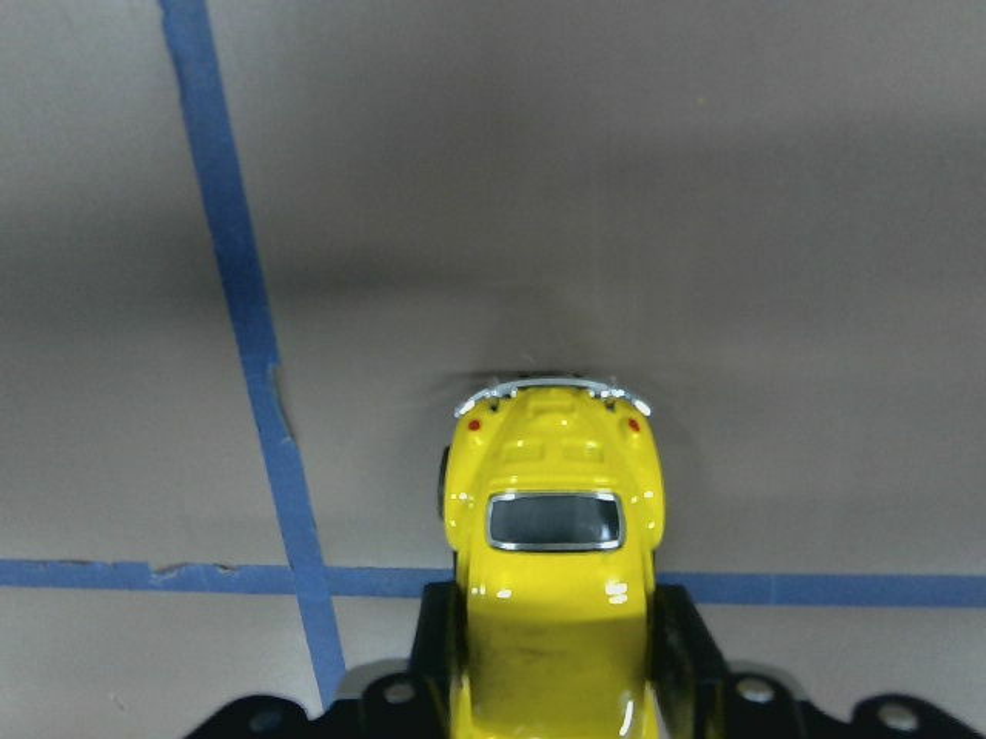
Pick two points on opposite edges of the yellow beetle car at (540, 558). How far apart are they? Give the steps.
Actual span ≈ 3.9 cm
Opposite edges: (455, 558), (652, 558)
Span in pixels = 652 - 455 = 197 px
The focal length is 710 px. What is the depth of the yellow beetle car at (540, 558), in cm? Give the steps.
Distance = focal length * actual span / span in pixels = 710 * 3.9 / 197 = 14.1 cm
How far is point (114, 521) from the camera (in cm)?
19.8
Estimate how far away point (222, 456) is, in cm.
18.5
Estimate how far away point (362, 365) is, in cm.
17.0
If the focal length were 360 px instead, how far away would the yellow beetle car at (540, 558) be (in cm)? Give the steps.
Distance = focal length * actual span / span in pixels = 360 * 3.9 / 197 = 7.1 cm
